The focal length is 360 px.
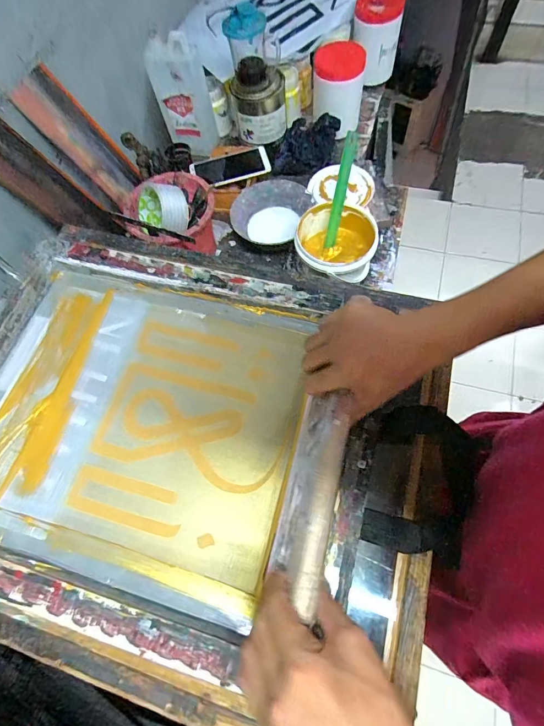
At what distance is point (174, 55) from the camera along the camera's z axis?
0.676m

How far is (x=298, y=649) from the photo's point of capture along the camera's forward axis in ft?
0.737

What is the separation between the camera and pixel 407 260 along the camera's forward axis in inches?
64.92

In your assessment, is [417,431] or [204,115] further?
[204,115]

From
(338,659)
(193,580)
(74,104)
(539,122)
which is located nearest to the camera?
(338,659)

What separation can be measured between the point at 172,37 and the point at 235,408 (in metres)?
0.714

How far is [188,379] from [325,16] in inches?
34.92

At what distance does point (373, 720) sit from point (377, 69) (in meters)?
1.129

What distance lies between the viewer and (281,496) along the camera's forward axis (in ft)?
1.266

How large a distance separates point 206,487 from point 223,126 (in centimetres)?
81.5

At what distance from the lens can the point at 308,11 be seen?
0.789 m

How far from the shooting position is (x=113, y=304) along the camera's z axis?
1.649 feet

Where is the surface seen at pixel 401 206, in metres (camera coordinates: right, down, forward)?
(0.262, -0.316, 0.736)

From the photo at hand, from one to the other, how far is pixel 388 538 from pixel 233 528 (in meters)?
0.162

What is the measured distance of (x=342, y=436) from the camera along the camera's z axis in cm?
30.8

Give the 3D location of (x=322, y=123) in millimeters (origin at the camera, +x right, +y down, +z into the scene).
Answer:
(104, -496, 753)

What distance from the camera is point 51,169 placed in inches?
23.50

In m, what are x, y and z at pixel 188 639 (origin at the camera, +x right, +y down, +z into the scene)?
(-0.075, 0.246, 0.321)

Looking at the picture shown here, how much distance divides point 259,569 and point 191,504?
0.097m

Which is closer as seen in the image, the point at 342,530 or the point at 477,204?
the point at 342,530

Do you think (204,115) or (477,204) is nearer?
(204,115)

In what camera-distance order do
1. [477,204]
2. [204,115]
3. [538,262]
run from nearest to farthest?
[538,262], [204,115], [477,204]

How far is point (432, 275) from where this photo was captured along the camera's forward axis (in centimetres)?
164.9
